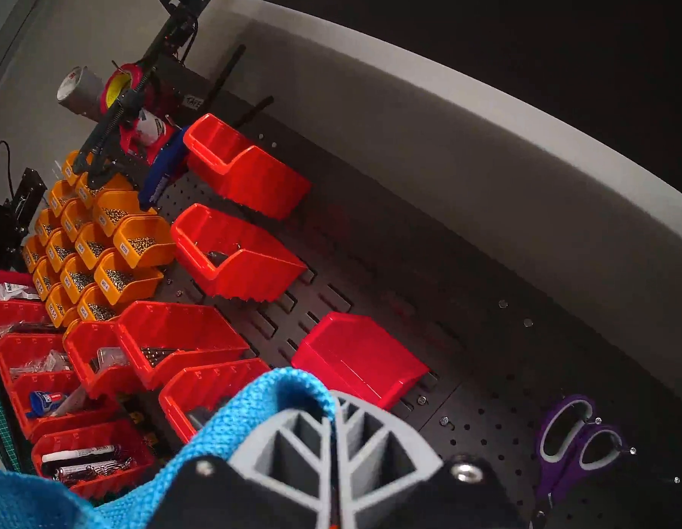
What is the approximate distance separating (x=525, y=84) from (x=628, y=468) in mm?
446

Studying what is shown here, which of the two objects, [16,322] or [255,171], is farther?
[16,322]

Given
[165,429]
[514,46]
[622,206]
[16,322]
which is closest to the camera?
[514,46]

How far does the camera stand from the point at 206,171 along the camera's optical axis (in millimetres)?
443

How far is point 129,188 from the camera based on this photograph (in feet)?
2.348

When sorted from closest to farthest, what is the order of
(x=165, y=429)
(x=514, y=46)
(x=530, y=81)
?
(x=514, y=46), (x=530, y=81), (x=165, y=429)

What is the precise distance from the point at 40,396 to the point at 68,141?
1.013 metres

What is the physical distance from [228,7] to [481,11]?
810mm

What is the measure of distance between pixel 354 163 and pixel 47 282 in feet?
2.274

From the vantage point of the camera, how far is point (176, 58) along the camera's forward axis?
84.5 centimetres

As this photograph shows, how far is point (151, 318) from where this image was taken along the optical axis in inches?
19.16

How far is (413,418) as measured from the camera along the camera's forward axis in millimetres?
440

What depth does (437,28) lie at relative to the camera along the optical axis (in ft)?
1.393

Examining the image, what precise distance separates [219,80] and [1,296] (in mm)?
627

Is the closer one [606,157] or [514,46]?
[514,46]

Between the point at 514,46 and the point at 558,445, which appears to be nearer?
the point at 558,445

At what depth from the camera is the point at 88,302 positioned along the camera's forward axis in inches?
24.92

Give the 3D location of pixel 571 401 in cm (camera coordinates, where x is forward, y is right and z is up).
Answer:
(29.9, 20.3, -11.8)

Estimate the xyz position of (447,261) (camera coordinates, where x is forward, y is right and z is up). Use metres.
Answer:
(0.462, 0.134, 0.006)

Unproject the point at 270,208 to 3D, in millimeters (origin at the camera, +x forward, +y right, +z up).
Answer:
(524, -100, 80)

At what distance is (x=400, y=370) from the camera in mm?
443

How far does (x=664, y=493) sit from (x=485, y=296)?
0.302 meters

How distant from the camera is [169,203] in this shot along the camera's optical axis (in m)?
0.687
